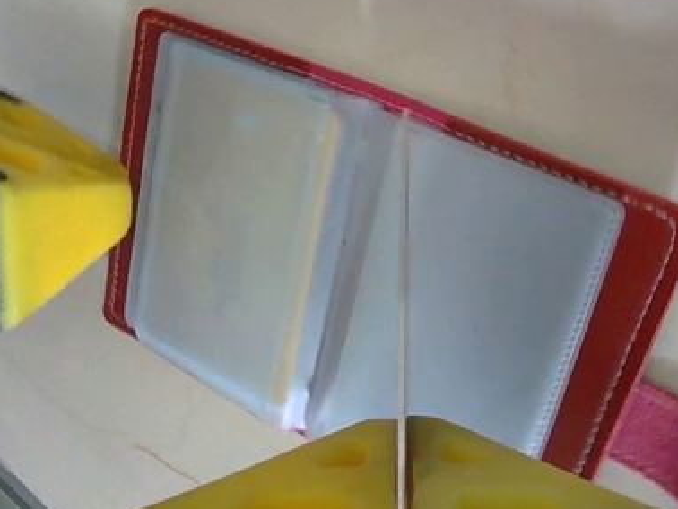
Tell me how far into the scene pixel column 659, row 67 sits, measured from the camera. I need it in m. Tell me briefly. From the lens, pixel column 659, row 67 is about 0.131 metres away.
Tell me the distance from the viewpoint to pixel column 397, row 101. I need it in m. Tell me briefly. The distance between the lens and pixel column 397, row 101 is 0.164 metres.
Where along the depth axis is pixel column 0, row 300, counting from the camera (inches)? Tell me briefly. The z-distance from the camera to pixel column 0, row 300 is 6.2 inches.
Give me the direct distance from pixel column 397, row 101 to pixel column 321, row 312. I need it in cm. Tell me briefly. The distance separating pixel column 397, row 101 and pixel column 321, row 312 is roughly 5.7 centimetres.
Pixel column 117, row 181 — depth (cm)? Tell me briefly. The range from the camera to pixel column 117, row 181 is 17.5 centimetres.
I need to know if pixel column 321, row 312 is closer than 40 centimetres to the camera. Yes.
